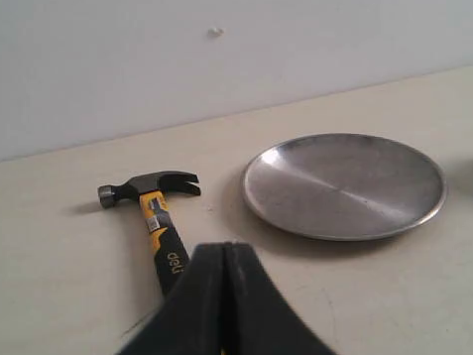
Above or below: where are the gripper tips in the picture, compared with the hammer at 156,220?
Below
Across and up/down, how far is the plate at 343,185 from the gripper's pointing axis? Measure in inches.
Right: 4.9 in / down: 5.7 in
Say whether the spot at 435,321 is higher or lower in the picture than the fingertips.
Lower
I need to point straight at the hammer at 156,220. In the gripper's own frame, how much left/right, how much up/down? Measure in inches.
Left: 2.5 in / down: 6.0 in
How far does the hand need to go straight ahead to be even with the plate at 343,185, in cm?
Approx. 36.4 cm
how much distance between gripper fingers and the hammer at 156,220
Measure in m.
Approx. 0.348 m
